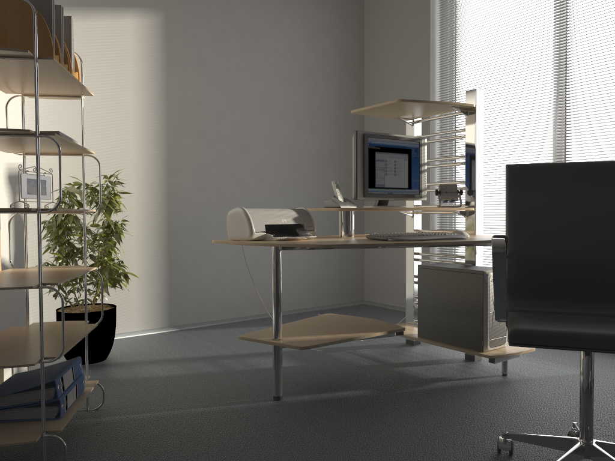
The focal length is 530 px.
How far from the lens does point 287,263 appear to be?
4.55m

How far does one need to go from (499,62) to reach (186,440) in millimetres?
3501

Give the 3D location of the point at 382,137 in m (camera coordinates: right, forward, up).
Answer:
(0.41, 2.95, 0.51)

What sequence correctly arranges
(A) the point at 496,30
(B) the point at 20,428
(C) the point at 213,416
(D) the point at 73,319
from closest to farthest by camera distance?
1. (B) the point at 20,428
2. (C) the point at 213,416
3. (D) the point at 73,319
4. (A) the point at 496,30

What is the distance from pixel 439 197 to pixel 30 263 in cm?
257

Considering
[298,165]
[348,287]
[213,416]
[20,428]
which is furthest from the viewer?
[348,287]

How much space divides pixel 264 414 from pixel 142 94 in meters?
2.51

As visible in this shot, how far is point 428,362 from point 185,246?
1.97m

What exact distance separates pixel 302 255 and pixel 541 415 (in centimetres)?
267

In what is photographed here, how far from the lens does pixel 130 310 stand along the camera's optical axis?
12.4 feet

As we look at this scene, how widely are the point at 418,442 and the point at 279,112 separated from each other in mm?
3120

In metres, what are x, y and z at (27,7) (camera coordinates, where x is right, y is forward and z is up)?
(-0.99, 1.88, 0.79)

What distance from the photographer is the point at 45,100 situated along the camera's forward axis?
3.41 metres

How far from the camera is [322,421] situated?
2.20 metres

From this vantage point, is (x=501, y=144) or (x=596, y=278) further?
(x=501, y=144)

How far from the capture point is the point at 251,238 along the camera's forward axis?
8.12 ft

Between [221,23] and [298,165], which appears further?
[298,165]

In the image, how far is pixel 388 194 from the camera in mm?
2988

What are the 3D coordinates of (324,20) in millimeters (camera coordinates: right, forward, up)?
(152, 4732, 1870)

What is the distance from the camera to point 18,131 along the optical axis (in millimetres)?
1670

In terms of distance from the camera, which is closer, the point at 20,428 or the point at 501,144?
the point at 20,428

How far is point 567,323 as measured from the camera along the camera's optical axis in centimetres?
150

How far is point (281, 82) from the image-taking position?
14.7 ft
